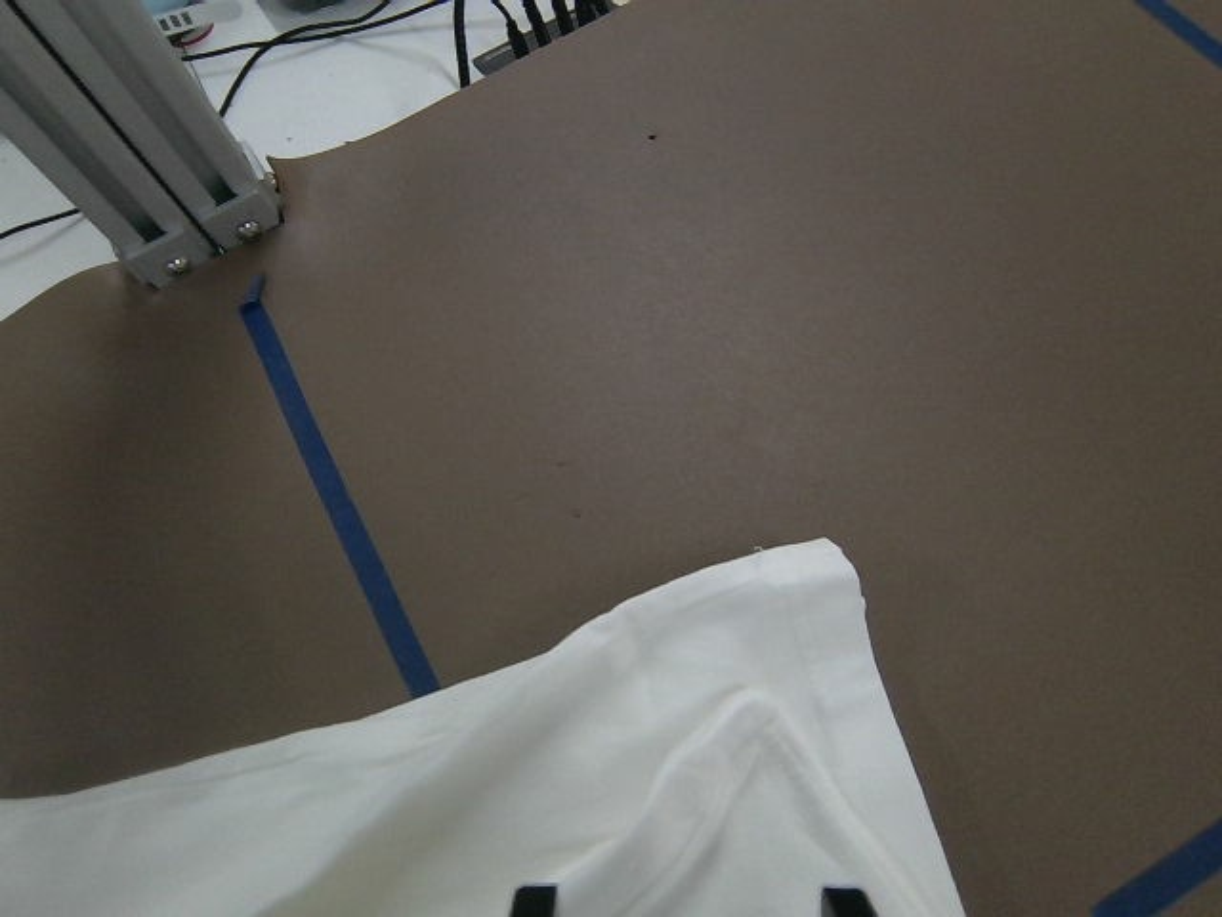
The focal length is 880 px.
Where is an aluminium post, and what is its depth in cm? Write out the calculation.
Position in the image: (132, 174)
Endpoints: (51, 181), (191, 72)
Span in the image = sqrt((191 - 51)^2 + (181 - 72)^2) = 177 px
True span: about 6.5 cm
Depth = focal length * true span / span in the image = 880 * 6.5 / 177 = 32.3 cm
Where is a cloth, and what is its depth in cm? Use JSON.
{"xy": [631, 763], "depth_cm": 27.5}
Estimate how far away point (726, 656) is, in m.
0.285
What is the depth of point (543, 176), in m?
0.383
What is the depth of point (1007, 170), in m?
0.353
